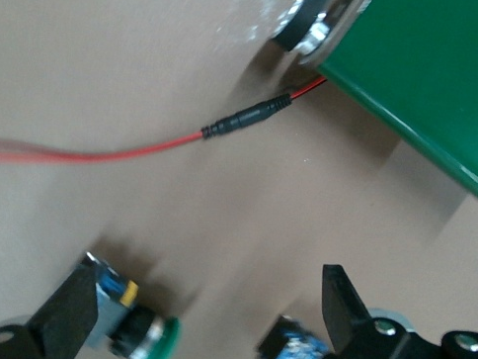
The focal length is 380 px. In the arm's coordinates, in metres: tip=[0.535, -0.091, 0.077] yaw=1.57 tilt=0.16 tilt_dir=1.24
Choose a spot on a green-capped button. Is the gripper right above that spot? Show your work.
Green-capped button: pixel (145, 335)
Going straight down, the gripper lands at: (200, 206)
Gap right in the image: about -0.036 m
Gap up in the image: about -0.068 m
Image right, in the arm's axes = (cos(yaw), sin(yaw)) = (cos(1.57), sin(1.57)) = (0.001, 1.000)
Image up, in the arm's axes = (-sin(yaw), cos(yaw)) = (-1.000, 0.001)
Move = gap right * image right + gap up * image up = -0.036 * (0.001, 1.000) + (-0.068) * (-1.000, 0.001) = (0.068, -0.036) m
Target = tip + move = (0.535, -0.091) + (0.068, -0.036) = (0.603, -0.127) m
Length of the move = sqrt(0.068^2 + (-0.036)^2) = 0.077 m
Lined up (within 0.02 m)? 0.077 >= 0.02, so no
